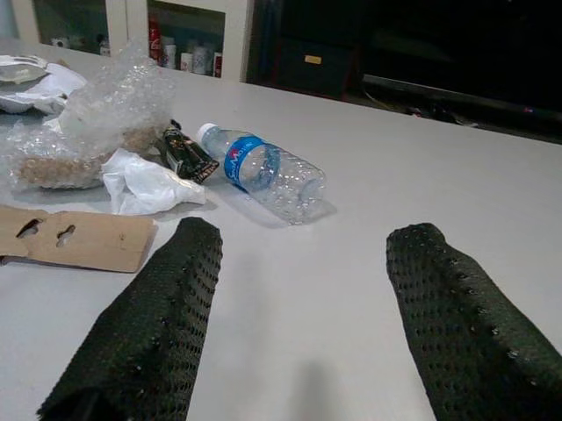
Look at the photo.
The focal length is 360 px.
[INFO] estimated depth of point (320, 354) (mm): 201
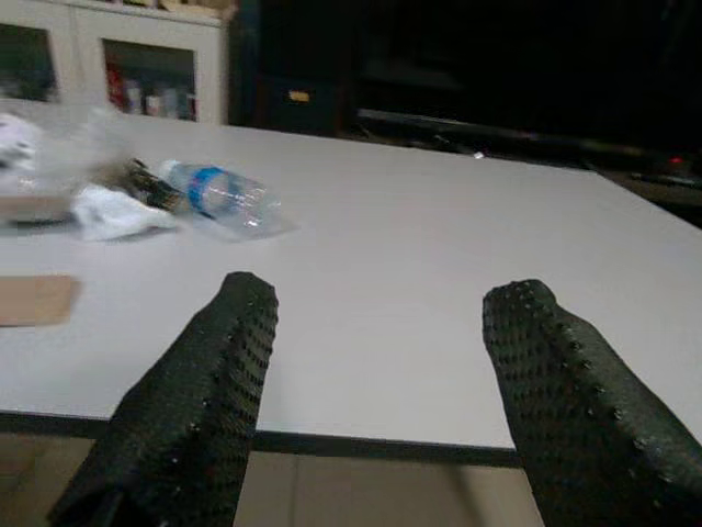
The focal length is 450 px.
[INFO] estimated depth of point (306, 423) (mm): 246
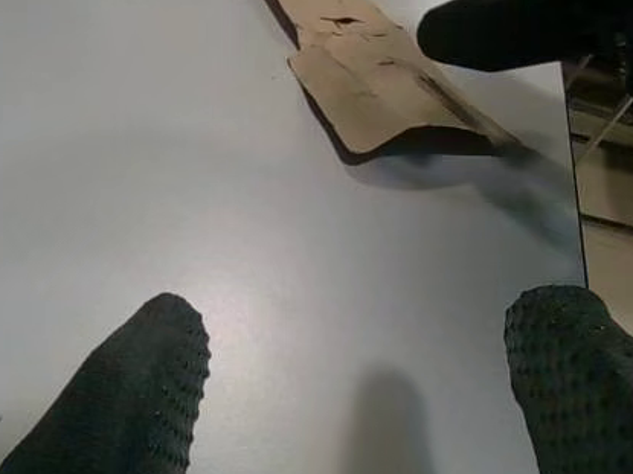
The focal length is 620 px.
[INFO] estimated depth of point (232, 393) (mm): 131
